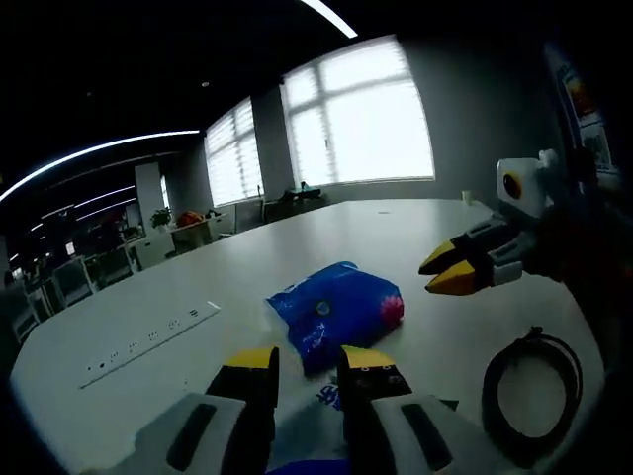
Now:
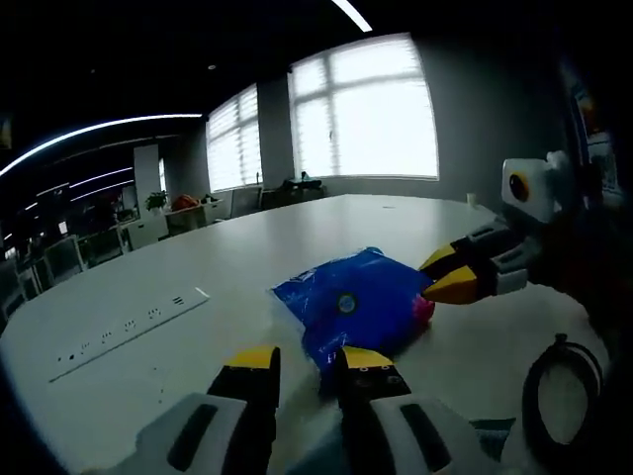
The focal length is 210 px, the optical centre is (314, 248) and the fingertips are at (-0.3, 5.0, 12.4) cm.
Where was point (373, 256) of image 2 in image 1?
[344, 269]
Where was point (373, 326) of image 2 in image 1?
[347, 326]
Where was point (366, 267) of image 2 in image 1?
[338, 278]
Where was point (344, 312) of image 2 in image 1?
[322, 315]
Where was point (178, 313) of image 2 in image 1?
[193, 323]
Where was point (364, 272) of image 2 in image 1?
[335, 283]
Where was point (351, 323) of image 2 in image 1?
[329, 323]
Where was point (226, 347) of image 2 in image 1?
[233, 351]
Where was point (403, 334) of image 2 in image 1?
[375, 330]
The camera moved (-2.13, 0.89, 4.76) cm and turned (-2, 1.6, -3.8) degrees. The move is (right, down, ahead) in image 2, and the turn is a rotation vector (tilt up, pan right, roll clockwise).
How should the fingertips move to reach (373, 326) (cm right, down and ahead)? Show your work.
Match in image 1: (347, 326)
Lens distortion: too large to triangulate
Depth by eye: about 14.6 cm
Right of the camera: about 4.4 cm
Down from the camera: about 5.8 cm
From the fingertips = (right, down, depth) - fingertips = (4.4, 5.8, 14.6) - (-0.3, 5.0, 12.4) = (4.7, 0.8, 2.2) cm
Would the fingertips close on that exact spot? no
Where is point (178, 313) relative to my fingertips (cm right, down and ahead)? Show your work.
Match in image 1: (193, 323)
Lens distortion: too large to triangulate
Depth by eye: about 23.2 cm
Right of the camera: about -18.6 cm
Down from the camera: about 8.8 cm
From the fingertips = (right, down, depth) - fingertips = (-18.6, 8.8, 23.2) - (-0.3, 5.0, 12.4) = (-18.3, 3.8, 10.8) cm
Would the fingertips close on that exact spot? no
